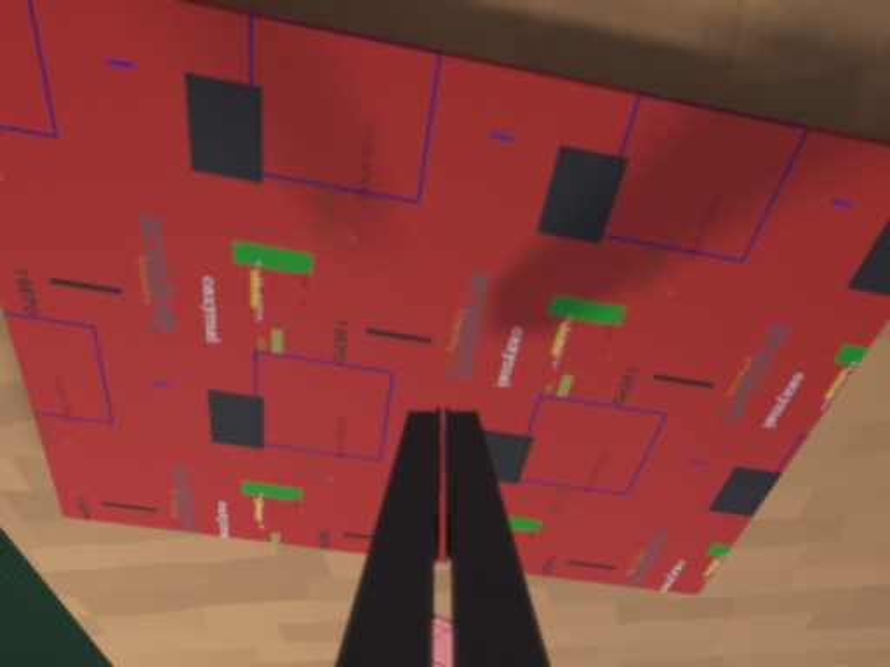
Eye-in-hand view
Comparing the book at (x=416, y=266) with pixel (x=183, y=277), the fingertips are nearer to the book at (x=416, y=266).
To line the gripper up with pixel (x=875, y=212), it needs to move 10.4 cm to the right.
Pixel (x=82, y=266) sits 10.1 cm from the gripper's fingertips.
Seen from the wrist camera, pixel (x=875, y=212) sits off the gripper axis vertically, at 4.4 cm up.
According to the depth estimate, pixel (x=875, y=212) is 11.2 cm from the camera.
